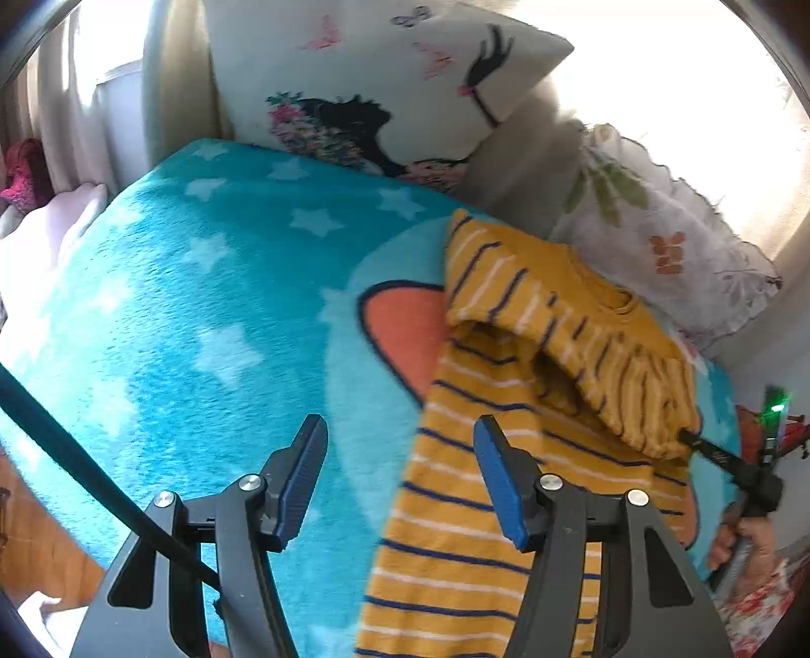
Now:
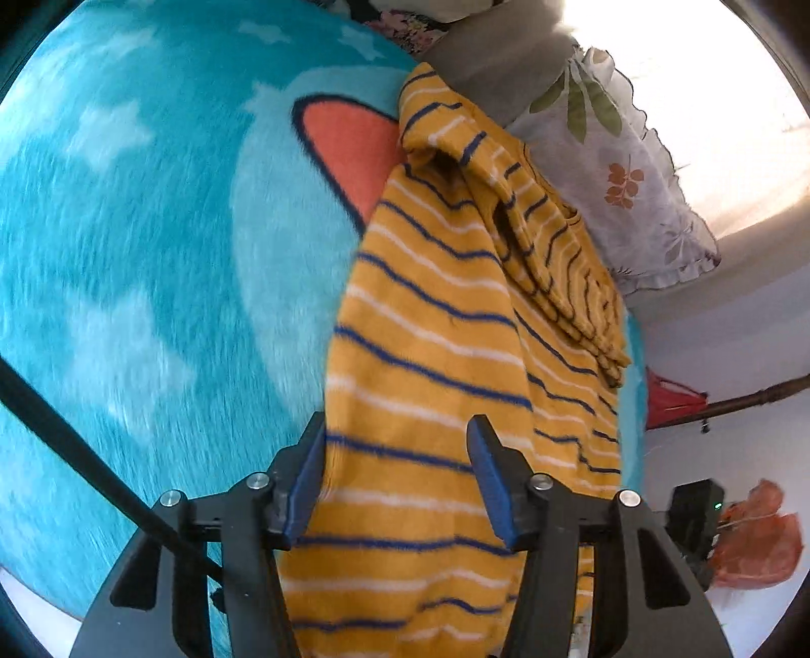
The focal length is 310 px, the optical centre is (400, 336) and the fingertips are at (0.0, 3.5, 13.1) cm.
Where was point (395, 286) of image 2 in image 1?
[446, 447]
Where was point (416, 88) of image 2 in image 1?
[456, 245]
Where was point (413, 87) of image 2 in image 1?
[453, 246]
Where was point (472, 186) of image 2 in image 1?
[513, 337]
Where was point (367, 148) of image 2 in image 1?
[421, 329]
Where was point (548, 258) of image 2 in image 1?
[597, 378]
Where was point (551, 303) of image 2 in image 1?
[598, 420]
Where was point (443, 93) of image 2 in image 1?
[481, 235]
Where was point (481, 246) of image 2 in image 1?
[516, 399]
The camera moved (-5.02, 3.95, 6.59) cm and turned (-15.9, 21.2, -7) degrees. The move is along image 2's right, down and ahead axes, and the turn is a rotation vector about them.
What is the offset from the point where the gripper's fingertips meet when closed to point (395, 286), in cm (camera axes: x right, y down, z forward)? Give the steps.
In image 1: (446, 447)
Lens distortion: small
Without the rotation = (446, 447) rotated by (15.9, -21.2, 7) degrees = (322, 355)
Disparity in x = 322 - 395 = -73 px
Pixels from centre = 322 - 400 = -78 px
Depth = (focal length * move right - pixels from centre * move ahead) / disparity = (310 * (-5.02) - (-78) * 6.59) / (-73) = (-1556.2 - (-514.02)) / (-73) = -1042.18 / (-73) = 14.3 cm
Right of the camera = (x - centre x) * depth / focal length = (395 - 400) * 14.3 / 310 = -0.2 cm
Down from the camera = (y - centre y) * depth / focal length = (286 - 336) * 14.3 / 310 = -2.3 cm
Offset = (right, down, depth) - fingertips = (-0.2, -2.3, 14.3) - (0.0, 3.5, 13.1) = (-0.2, -5.8, 1.2) cm
Between the fingers? no
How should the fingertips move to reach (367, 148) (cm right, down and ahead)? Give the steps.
In image 1: (421, 329)
Lens distortion: too large to triangulate
Depth ≈ 16.8 cm
Right of the camera ≈ -2.0 cm
Down from the camera ≈ -11.7 cm
Offset = (right, down, depth) - fingertips = (-2.0, -11.7, 16.8) - (0.0, 3.5, 13.1) = (-2.0, -15.2, 3.7) cm
Between the fingers? no
